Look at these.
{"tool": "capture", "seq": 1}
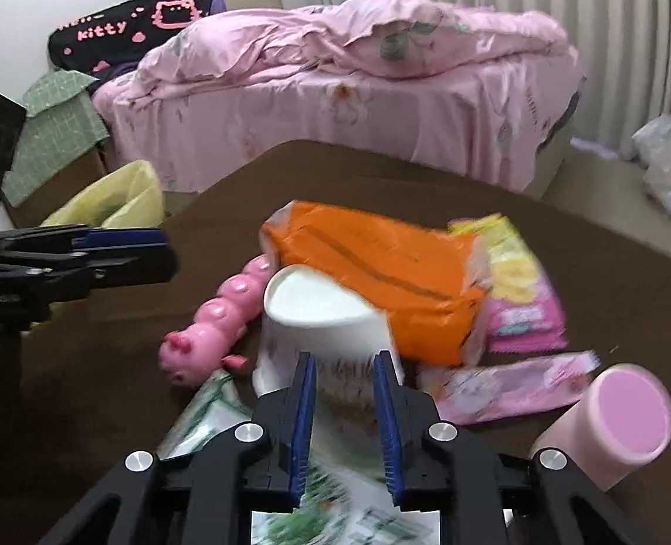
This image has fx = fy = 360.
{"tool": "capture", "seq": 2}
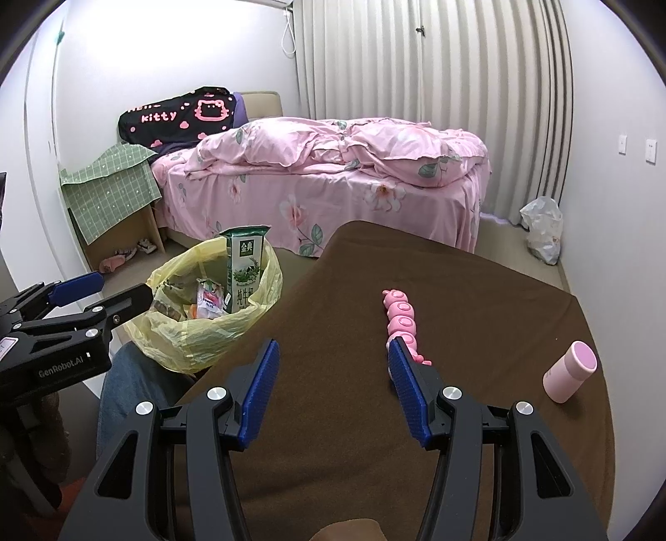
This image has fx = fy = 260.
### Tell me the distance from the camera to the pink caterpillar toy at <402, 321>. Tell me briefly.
Maybe 282mm.

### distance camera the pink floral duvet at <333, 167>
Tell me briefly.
Depth: 675mm.

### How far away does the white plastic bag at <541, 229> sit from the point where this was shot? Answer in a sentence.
The white plastic bag at <541, 229> sits about 1308mm away.

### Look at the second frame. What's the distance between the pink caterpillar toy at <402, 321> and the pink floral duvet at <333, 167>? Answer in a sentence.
The distance is about 541mm.

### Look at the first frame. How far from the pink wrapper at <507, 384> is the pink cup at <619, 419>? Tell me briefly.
roughly 77mm

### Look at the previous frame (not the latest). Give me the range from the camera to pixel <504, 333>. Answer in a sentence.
I'd estimate 216mm.

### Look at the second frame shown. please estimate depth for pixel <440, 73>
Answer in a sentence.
It's about 1517mm away.

